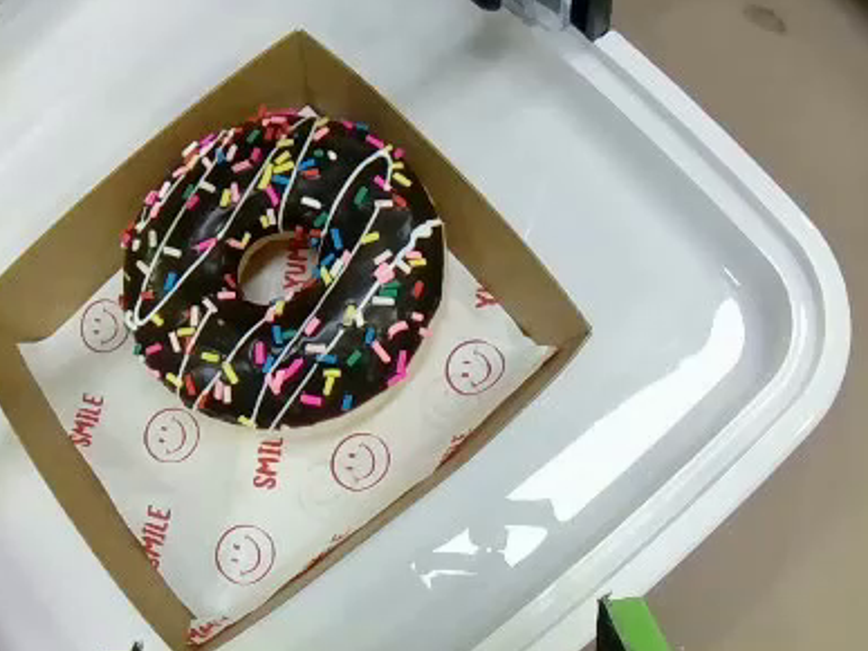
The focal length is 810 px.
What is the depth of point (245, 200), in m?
0.220
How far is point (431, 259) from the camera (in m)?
0.218
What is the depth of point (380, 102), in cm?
22.7
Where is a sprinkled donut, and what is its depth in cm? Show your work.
Location: (290, 362)
Edges: (137, 344), (429, 197)
Apparent size = sqrt((429 - 137)**2 + (344 - 197)**2) = 327 px
Physical size ~ 9.1 cm
Depth = focal length * physical size / apparent size = 810 * 9.1 / 327 = 22.5 cm
